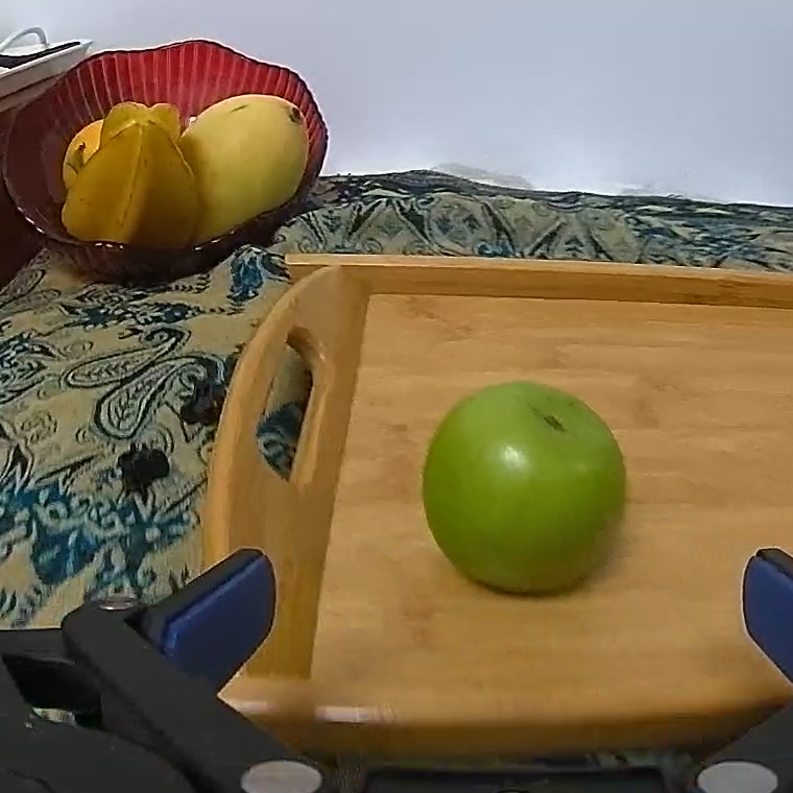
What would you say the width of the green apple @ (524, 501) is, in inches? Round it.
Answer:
2
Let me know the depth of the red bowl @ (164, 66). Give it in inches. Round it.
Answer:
21
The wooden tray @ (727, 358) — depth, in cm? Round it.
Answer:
36
